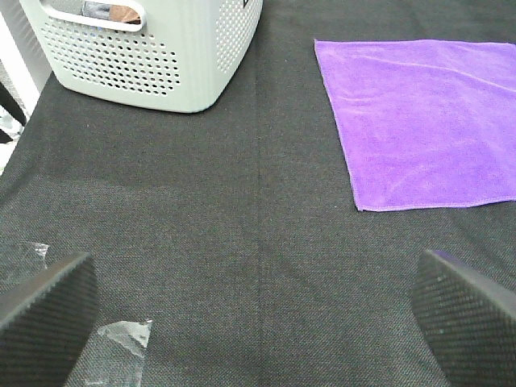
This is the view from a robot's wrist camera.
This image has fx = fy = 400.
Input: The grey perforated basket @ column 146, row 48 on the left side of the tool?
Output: Yep.
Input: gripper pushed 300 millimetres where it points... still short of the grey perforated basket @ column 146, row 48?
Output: Yep.
